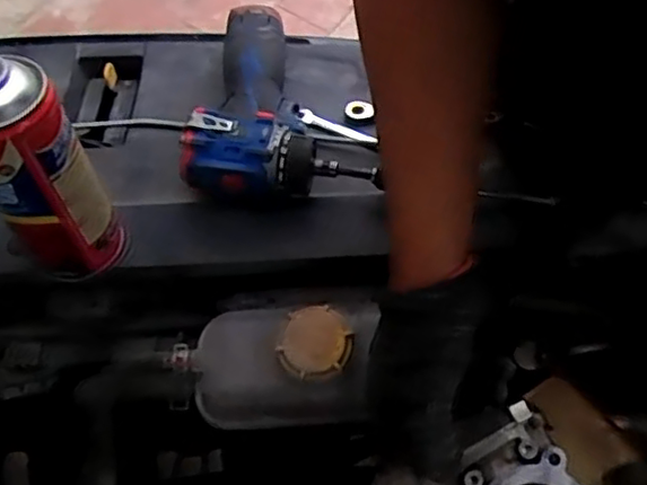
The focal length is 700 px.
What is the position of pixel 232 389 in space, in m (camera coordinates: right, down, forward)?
(-0.062, 0.103, 0.506)

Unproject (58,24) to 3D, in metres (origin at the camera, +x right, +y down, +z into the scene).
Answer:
(-0.492, -0.413, 1.360)

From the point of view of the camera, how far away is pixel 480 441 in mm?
414

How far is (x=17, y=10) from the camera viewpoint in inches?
65.05

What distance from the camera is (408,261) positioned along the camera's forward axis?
1.408ft

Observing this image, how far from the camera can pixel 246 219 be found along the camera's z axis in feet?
1.86

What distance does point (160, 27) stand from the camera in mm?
1451

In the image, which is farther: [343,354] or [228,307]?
[228,307]

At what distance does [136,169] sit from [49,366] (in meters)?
0.17

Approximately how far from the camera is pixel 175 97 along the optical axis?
2.140ft

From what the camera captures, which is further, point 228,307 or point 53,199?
point 228,307

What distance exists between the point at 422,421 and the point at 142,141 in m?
0.36

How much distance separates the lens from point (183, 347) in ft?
1.71

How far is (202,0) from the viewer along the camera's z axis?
1527 millimetres

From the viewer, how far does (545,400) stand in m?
0.62

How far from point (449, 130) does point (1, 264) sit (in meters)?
0.35

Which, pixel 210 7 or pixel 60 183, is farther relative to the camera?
pixel 210 7

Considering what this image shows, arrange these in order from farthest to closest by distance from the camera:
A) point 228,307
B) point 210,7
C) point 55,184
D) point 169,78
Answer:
1. point 210,7
2. point 169,78
3. point 228,307
4. point 55,184

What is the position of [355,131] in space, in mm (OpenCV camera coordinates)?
(30, -101, 627)

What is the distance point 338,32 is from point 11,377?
3.848 feet

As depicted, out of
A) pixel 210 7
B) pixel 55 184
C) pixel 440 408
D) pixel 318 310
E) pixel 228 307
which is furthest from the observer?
pixel 210 7

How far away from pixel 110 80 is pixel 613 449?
1.869ft
